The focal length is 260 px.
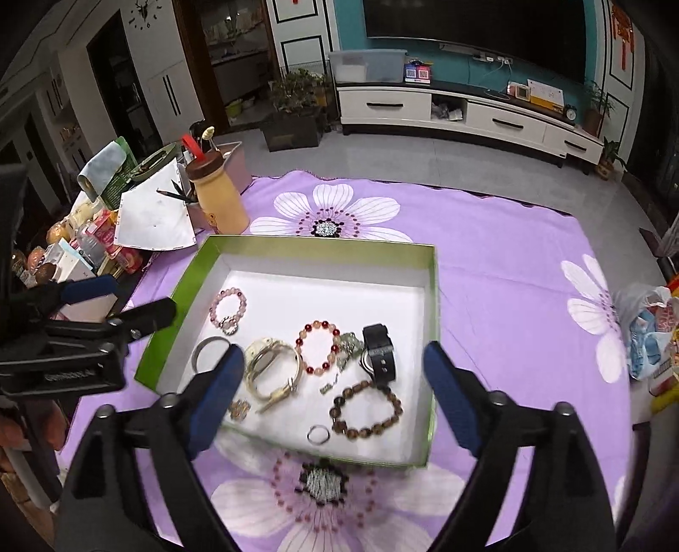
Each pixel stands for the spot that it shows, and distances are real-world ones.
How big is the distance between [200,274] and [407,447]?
0.992ft

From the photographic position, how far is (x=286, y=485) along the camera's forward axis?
0.186 m

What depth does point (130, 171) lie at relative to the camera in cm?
43.5

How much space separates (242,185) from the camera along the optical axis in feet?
1.591

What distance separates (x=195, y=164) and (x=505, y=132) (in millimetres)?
1810

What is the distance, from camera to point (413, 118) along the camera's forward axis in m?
1.418

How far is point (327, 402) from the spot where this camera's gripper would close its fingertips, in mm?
139

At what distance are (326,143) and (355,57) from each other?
0.646m

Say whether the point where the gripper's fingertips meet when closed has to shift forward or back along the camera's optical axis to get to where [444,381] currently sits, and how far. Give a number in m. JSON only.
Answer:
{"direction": "back", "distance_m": 0.040}

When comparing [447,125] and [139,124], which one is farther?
[139,124]

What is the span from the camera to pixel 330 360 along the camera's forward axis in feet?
0.871

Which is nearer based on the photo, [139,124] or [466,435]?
[466,435]

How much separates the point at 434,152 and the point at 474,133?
1.150 ft

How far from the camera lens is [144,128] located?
2471mm

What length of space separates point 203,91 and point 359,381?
9.086 ft

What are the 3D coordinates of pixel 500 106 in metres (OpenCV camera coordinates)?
(1.039, -1.072, 1.147)

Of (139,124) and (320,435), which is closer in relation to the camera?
(320,435)

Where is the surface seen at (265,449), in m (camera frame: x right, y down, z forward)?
(-0.070, 0.172, 0.210)

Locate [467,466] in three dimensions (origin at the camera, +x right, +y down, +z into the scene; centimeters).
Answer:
(12.4, 18.0, 17.5)

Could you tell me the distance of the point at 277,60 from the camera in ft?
4.812

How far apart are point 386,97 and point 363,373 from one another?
166.9cm

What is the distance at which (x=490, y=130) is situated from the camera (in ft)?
4.258

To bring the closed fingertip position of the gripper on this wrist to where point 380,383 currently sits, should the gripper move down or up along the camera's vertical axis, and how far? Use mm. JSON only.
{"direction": "down", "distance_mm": 54}

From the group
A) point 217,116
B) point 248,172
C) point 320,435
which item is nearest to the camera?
point 320,435

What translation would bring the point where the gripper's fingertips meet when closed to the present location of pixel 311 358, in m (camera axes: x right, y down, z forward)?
(-0.027, 0.051, 0.140)

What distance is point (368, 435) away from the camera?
0.684ft

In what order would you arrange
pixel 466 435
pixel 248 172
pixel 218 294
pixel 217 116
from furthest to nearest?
pixel 217 116 → pixel 248 172 → pixel 218 294 → pixel 466 435
